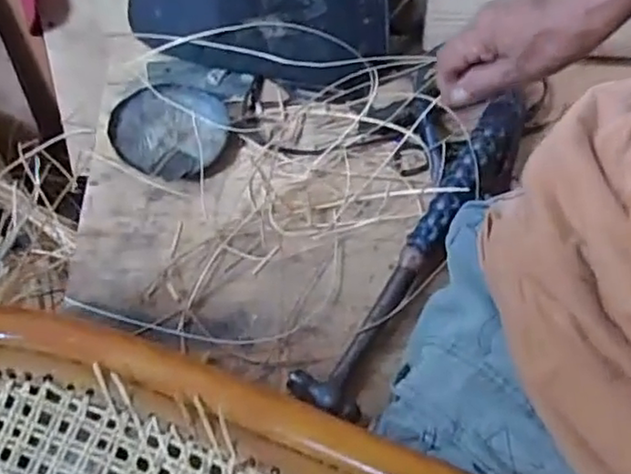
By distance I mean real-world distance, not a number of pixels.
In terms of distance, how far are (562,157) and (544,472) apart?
0.579ft

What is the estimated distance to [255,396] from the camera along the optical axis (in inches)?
14.64

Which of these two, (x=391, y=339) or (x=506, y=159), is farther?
(x=506, y=159)

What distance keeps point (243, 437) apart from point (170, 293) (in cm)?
16.7

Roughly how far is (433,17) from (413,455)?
42.8cm

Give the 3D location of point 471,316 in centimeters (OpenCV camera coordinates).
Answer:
(9.9, 5.1, 40.9)

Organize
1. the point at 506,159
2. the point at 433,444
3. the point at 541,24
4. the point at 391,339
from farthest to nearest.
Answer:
the point at 506,159, the point at 391,339, the point at 541,24, the point at 433,444

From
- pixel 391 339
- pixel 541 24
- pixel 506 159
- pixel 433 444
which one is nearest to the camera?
pixel 433 444

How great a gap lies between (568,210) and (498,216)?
82mm

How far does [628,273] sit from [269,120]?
1.166 feet

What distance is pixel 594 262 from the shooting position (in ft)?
1.143

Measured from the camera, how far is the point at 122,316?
1.589 feet

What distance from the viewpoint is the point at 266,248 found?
521mm

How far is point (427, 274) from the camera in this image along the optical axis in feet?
1.614

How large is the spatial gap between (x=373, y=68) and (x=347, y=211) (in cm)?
14.2

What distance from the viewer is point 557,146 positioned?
0.382 m

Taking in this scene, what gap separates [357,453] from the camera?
359mm

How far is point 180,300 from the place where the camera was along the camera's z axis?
0.498 metres

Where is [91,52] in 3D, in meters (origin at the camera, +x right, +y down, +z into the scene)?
(-0.241, -0.199, 0.696)

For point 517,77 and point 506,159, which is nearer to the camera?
point 517,77

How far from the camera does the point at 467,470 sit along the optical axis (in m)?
0.352

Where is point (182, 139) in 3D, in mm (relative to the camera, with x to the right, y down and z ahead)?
(-116, -85, 566)

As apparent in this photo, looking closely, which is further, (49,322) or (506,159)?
(506,159)
